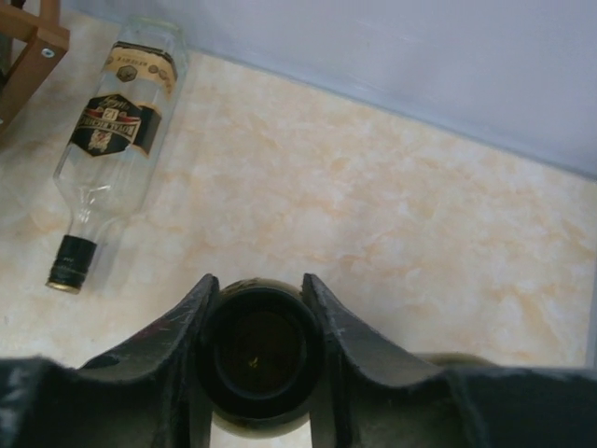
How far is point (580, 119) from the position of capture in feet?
1.35

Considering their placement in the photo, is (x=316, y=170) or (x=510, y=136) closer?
(x=316, y=170)

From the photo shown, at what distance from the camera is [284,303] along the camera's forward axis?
0.09m

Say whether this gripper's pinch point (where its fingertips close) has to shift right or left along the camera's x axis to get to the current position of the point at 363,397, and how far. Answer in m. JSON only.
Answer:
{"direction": "right", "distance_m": 0.023}

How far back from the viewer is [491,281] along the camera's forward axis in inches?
16.13

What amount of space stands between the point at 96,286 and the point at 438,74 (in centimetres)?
39.6

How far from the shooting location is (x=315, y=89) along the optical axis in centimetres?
46.1

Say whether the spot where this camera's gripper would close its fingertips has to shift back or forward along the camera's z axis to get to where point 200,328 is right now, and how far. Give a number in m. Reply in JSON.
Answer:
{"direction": "back", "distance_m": 0.050}

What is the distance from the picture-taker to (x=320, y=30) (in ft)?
1.35

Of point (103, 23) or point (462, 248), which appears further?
point (103, 23)

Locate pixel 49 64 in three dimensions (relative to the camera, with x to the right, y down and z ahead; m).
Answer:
(-0.177, -0.113, 0.275)

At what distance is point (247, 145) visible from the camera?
0.43m

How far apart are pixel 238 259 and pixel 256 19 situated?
0.25m

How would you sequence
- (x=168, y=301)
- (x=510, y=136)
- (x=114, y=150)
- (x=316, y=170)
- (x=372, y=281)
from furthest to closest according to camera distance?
(x=510, y=136) > (x=316, y=170) > (x=372, y=281) > (x=168, y=301) > (x=114, y=150)

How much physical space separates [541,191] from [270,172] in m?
0.29

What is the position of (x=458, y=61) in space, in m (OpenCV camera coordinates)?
(0.152, -0.155, 0.393)

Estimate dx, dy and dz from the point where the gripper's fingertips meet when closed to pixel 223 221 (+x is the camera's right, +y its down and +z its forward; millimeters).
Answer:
(-63, -24, 254)

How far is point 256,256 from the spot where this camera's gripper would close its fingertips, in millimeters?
248

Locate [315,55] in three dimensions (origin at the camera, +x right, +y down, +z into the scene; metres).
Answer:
(0.018, -0.184, 0.442)

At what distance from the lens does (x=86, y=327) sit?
0.36m

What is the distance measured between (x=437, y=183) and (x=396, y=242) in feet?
0.27

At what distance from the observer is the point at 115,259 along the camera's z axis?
1.245 ft

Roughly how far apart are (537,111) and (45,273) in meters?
0.51

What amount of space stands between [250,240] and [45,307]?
0.20 m

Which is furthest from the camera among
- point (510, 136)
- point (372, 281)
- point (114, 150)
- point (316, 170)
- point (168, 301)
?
point (510, 136)

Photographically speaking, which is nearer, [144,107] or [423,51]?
[144,107]

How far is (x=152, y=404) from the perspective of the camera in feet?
0.20
